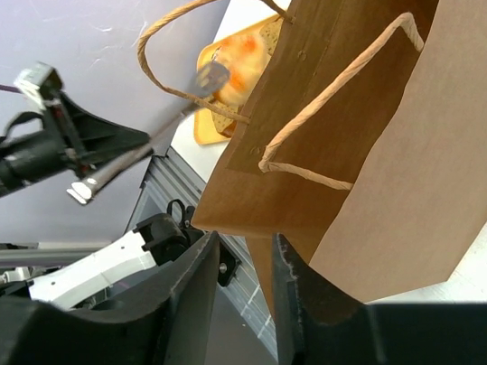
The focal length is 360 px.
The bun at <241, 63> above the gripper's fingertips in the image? yes
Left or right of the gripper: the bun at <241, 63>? left
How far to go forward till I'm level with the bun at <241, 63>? 38.3 centimetres
